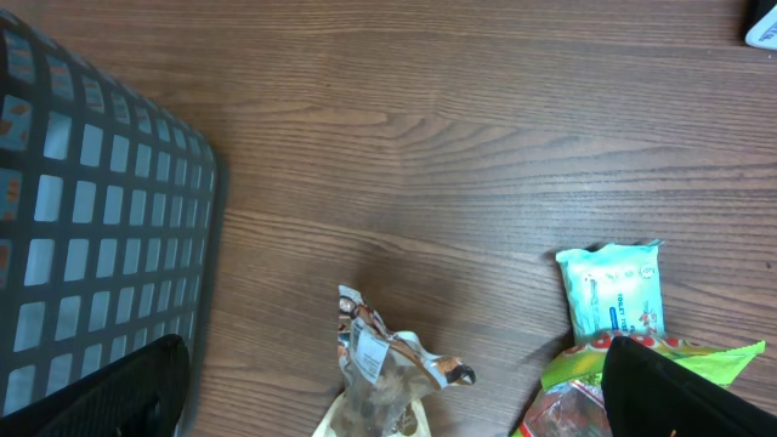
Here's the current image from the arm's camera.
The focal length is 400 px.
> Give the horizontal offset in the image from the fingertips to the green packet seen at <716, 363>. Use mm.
From here, 224 millimetres right.
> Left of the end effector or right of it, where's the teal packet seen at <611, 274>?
The answer is right.
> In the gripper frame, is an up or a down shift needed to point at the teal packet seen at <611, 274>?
In the gripper's own frame, the vertical direction toward the teal packet seen at <611, 274> is down.
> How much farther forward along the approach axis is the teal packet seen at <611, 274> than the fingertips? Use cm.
The teal packet seen at <611, 274> is 20.1 centimetres ahead.
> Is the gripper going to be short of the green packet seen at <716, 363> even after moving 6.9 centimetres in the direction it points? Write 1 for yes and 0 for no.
1
